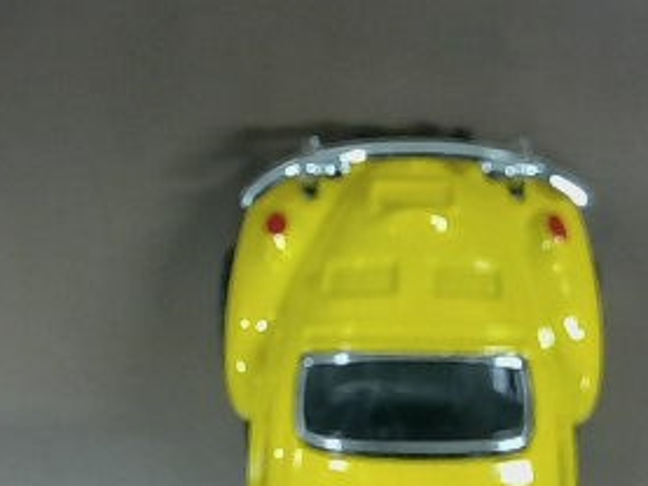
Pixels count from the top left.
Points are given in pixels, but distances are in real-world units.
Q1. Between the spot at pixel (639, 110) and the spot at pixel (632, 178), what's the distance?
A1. Estimated: 9 millimetres.

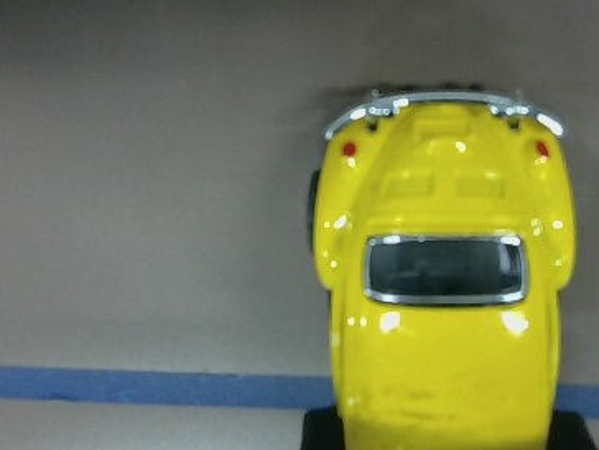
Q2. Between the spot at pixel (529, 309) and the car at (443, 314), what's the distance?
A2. Estimated: 14 millimetres.

